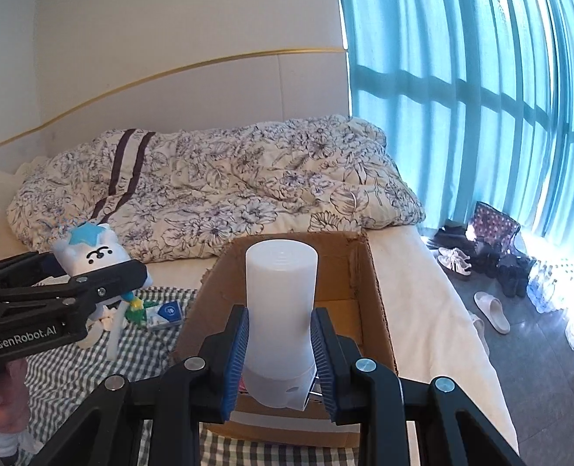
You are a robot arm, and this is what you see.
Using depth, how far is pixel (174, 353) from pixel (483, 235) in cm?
About 188 centimeters
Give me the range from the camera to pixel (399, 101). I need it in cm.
About 123 centimeters
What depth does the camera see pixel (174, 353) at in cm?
About 25 centimeters
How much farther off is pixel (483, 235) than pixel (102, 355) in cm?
About 105 centimeters
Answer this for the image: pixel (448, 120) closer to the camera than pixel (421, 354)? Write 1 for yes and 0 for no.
0
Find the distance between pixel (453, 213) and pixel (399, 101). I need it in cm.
About 84 centimeters
